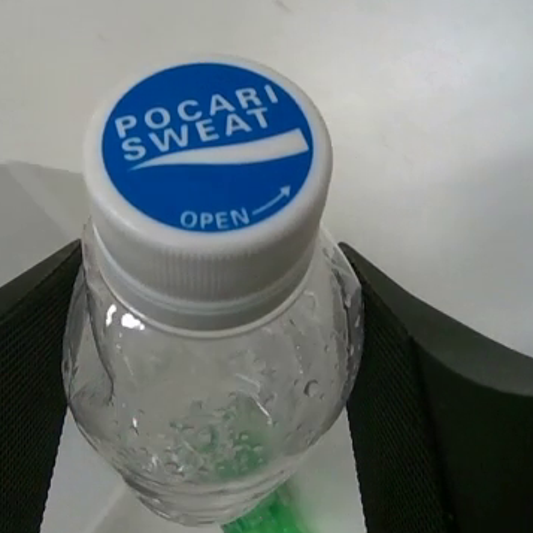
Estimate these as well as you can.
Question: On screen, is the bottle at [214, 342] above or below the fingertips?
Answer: Below.

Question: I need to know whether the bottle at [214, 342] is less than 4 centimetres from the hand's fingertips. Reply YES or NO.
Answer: NO.

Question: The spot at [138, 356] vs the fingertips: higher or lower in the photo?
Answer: Lower.

